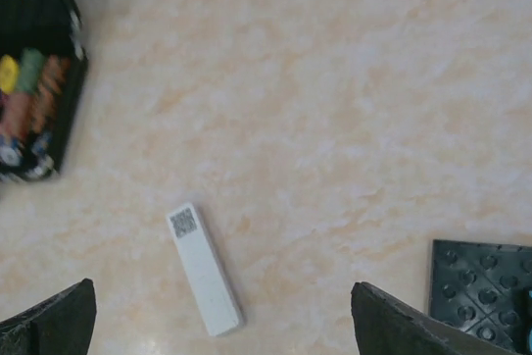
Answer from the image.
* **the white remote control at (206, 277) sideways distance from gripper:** 1.0 inches left.
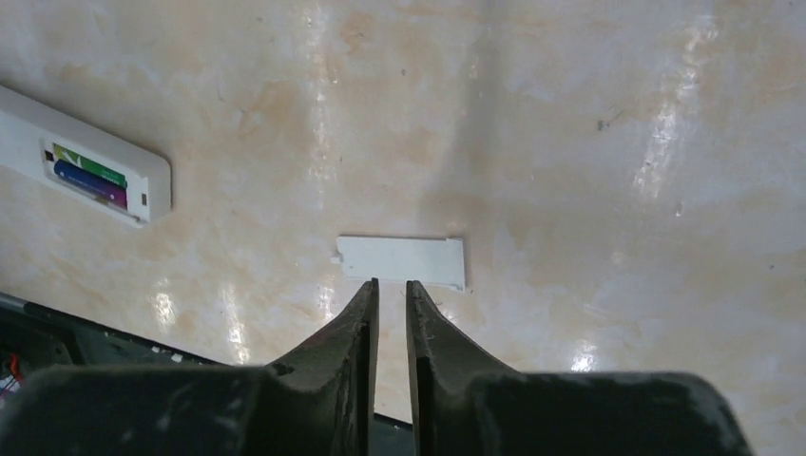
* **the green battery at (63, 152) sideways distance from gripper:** 6.5 inches left.
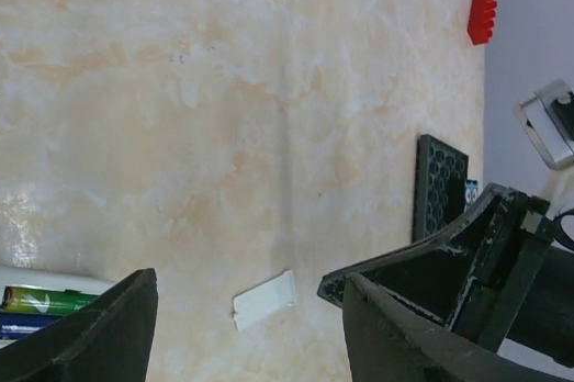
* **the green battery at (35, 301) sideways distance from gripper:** 3.4 inches left.
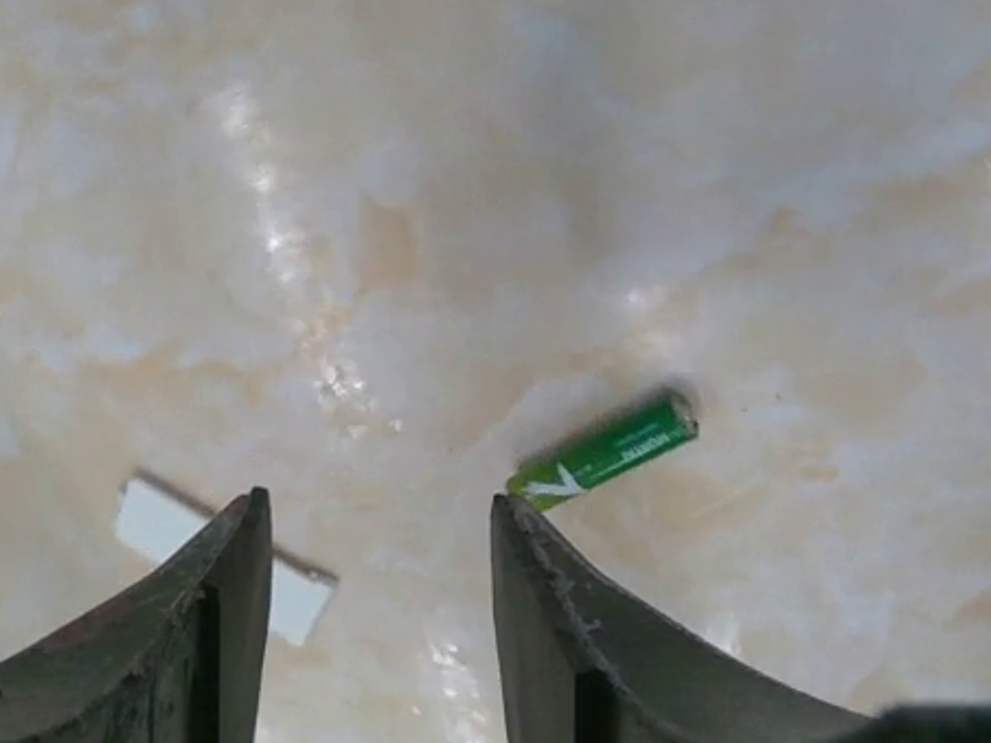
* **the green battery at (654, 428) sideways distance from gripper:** 2.2 inches right.
